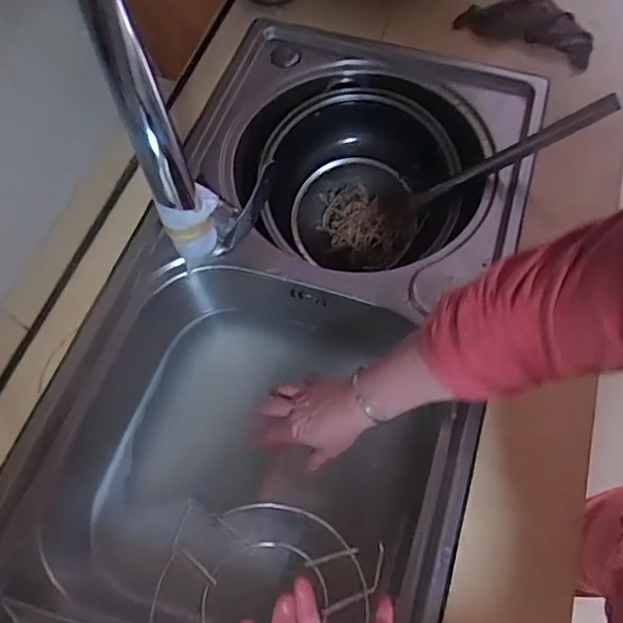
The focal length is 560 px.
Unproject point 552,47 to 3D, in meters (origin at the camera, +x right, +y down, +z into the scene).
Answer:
(0.331, -0.362, 0.734)

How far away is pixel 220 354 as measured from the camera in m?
0.741

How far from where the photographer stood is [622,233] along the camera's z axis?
303 mm

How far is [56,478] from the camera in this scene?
1.938ft

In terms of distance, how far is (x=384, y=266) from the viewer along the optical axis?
779 millimetres

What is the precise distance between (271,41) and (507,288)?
1.888 ft

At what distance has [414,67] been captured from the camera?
2.438 ft

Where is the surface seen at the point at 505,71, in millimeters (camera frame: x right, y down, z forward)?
(264, -326, 733)

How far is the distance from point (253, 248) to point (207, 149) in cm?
19.4

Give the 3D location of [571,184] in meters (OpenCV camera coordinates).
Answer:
(0.321, -0.158, 0.659)

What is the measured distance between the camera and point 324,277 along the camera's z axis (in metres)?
0.630

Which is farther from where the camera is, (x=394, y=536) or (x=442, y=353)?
(x=394, y=536)

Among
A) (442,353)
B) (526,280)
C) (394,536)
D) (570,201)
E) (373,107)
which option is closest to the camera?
(526,280)

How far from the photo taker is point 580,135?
0.592 m

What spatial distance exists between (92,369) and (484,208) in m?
0.485

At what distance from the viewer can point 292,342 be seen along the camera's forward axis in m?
0.733

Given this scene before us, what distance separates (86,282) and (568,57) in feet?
2.144

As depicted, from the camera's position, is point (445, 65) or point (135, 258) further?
point (445, 65)

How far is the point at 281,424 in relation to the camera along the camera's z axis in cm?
61.6

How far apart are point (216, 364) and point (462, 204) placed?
0.384 m

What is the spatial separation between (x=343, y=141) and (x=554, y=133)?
31.2 centimetres

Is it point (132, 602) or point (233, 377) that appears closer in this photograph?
point (132, 602)

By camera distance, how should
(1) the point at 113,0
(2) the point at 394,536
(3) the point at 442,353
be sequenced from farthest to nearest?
(2) the point at 394,536 > (3) the point at 442,353 > (1) the point at 113,0
